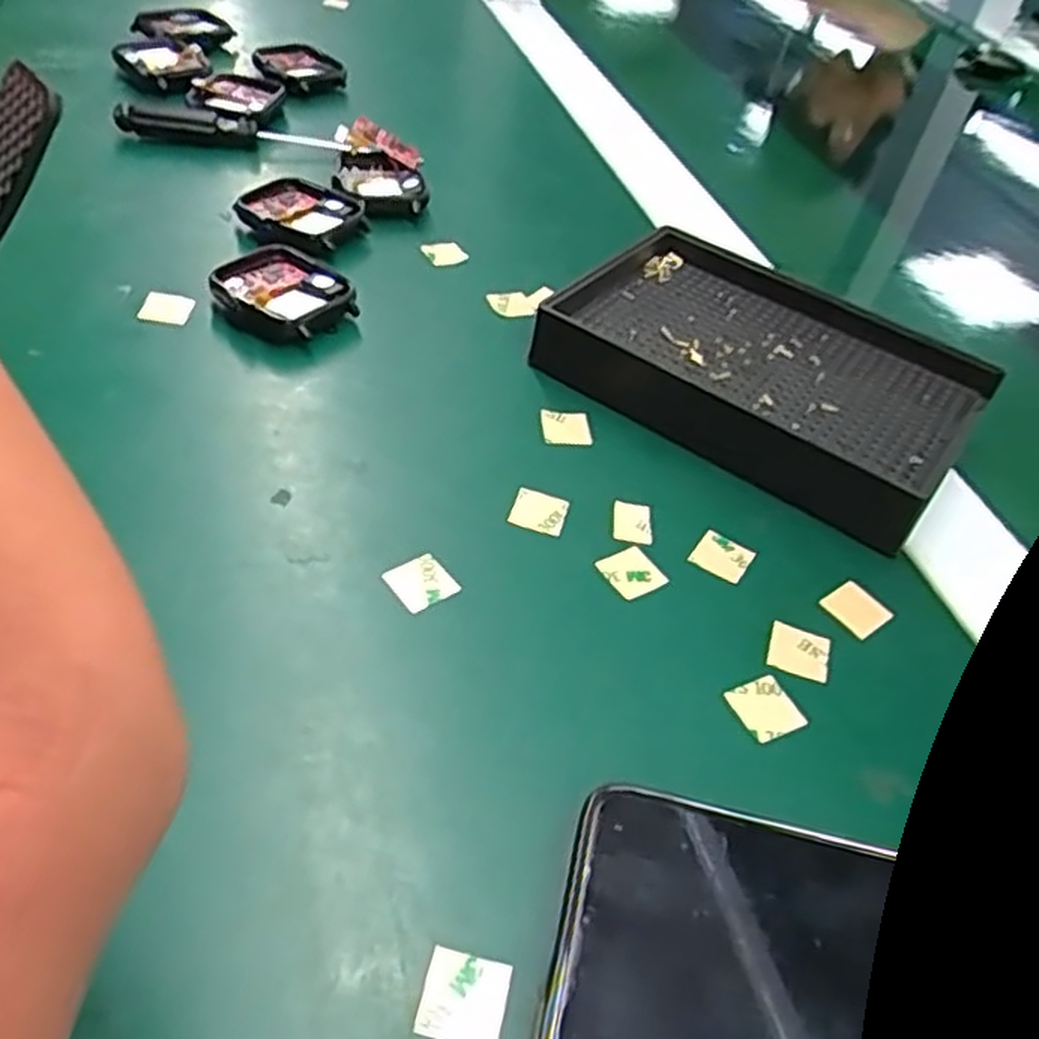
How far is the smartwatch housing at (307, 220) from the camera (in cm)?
34.6
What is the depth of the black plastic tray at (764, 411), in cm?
30.3
